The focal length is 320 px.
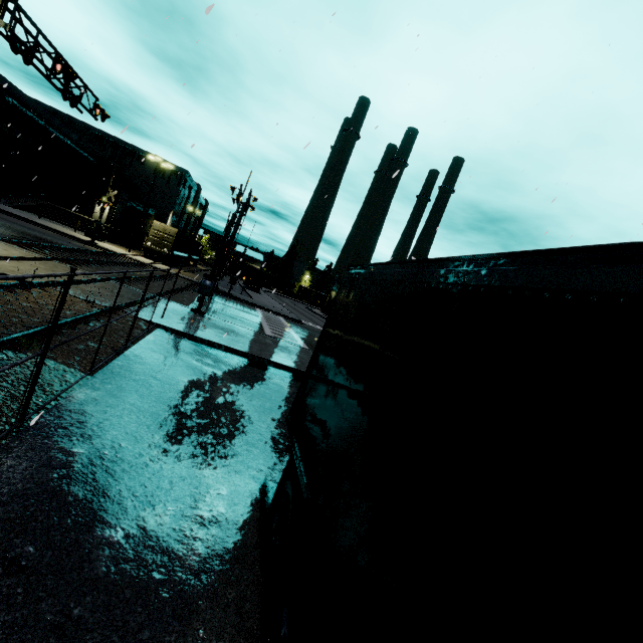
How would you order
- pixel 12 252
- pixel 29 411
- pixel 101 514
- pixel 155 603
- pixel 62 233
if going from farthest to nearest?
pixel 62 233 → pixel 12 252 → pixel 29 411 → pixel 101 514 → pixel 155 603

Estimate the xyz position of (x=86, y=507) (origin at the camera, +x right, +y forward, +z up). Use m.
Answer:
(-2.60, 3.56, -2.06)

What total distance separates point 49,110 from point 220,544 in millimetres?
74565

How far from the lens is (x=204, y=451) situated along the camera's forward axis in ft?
19.0

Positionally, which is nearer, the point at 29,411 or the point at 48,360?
the point at 29,411

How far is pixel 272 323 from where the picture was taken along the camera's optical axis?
25.4m

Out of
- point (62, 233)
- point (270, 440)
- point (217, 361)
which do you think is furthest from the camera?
point (62, 233)

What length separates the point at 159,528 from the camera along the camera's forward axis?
391 centimetres

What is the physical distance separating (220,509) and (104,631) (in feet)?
6.20

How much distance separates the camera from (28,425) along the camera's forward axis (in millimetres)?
4266

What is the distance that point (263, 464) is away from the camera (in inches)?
241

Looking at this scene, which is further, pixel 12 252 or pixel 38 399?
pixel 12 252

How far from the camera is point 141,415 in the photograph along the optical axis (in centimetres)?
569

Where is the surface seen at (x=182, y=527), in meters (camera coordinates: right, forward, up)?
(-1.75, 4.05, -2.60)

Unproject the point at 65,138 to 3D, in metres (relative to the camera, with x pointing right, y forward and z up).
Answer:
(-30.67, 38.56, 21.99)

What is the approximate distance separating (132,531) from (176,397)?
3.69 m

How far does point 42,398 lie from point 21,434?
91 cm

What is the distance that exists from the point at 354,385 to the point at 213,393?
19.0 feet

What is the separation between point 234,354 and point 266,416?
4216 mm

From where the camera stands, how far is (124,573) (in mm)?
3246

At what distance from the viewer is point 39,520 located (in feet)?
10.2

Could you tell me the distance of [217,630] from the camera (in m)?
3.09

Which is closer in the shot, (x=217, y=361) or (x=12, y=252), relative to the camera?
(x=217, y=361)
